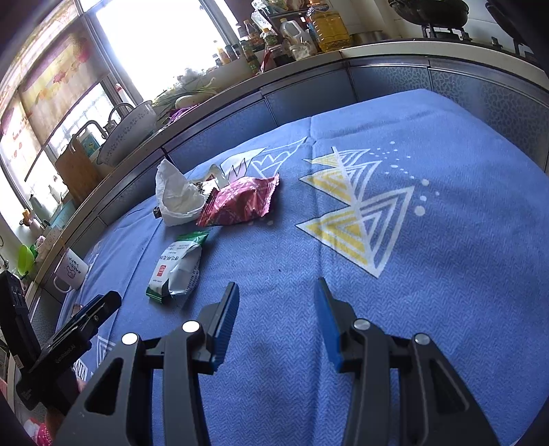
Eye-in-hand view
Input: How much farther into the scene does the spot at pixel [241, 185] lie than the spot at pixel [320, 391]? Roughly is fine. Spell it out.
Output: Twelve centimetres
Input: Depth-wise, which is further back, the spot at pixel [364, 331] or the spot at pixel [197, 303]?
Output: The spot at pixel [197, 303]
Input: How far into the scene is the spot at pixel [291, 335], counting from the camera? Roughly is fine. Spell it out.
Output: Eleven centimetres
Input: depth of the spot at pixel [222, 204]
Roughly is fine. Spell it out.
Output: Twenty-one centimetres
